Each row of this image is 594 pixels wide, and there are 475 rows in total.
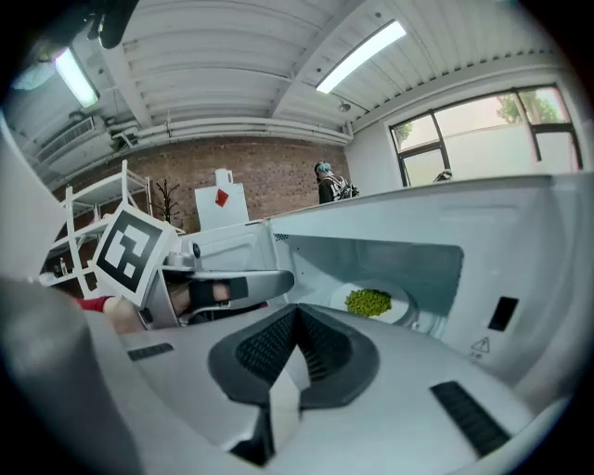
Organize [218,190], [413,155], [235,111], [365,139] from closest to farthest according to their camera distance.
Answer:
[218,190]
[235,111]
[413,155]
[365,139]

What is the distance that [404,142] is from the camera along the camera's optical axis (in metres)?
2.039

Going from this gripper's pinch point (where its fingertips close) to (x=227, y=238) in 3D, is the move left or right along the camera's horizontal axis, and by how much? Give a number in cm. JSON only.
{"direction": "left", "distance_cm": 11.3}

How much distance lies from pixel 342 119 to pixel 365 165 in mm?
1112

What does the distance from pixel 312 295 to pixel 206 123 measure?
2291mm

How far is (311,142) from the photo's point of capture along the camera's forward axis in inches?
101.13

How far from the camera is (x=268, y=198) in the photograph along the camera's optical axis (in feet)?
7.326

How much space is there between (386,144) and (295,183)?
1.973 meters

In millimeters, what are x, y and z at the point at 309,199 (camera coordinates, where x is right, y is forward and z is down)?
(216, 2590, -669)

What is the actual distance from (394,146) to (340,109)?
145.3 cm

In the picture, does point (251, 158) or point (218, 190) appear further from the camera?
point (251, 158)

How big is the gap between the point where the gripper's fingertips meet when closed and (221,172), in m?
1.762

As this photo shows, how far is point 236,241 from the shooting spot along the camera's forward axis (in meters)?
0.234

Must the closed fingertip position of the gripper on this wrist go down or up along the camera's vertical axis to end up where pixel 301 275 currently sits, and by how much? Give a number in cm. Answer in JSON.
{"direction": "down", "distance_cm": 3.9}

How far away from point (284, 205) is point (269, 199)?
27.3 centimetres

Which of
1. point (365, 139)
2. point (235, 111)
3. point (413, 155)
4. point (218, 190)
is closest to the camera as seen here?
point (218, 190)

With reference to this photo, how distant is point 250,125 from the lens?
1723 millimetres

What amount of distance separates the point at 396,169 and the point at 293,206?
6.909ft

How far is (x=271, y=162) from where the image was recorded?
7.258ft

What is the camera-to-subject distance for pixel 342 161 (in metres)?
2.974

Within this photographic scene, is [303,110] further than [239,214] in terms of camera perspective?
Yes

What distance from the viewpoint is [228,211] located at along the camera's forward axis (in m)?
1.392

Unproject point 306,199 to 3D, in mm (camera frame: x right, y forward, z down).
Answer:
(162, 2561, -661)

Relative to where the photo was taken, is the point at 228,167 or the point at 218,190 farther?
the point at 228,167

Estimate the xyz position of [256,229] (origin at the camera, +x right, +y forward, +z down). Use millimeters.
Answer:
(-77, 256, -11)

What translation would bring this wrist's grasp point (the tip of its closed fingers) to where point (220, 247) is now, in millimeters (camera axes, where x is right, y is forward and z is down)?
(-123, 111, -33)

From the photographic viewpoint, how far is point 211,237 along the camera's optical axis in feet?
0.684
